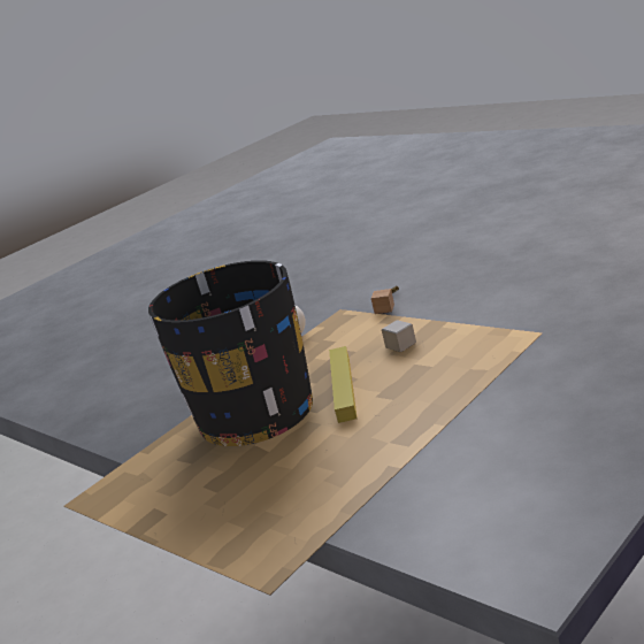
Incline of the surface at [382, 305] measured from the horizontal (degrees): 90°
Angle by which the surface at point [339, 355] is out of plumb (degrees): 89°
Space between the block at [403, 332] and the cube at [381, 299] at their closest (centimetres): 8 cm
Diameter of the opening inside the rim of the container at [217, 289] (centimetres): 13 cm
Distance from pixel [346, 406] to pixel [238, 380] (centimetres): 10 cm
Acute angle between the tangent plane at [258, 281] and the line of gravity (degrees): 2°
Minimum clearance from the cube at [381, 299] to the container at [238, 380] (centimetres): 16 cm
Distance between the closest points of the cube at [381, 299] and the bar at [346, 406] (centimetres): 10 cm
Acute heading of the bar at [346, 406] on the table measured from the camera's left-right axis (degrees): 88°
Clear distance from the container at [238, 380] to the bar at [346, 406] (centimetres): 2 cm
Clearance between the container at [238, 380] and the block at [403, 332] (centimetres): 10 cm
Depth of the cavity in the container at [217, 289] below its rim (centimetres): 13 cm
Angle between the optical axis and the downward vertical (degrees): 67°
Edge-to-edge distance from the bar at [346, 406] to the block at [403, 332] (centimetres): 4 cm
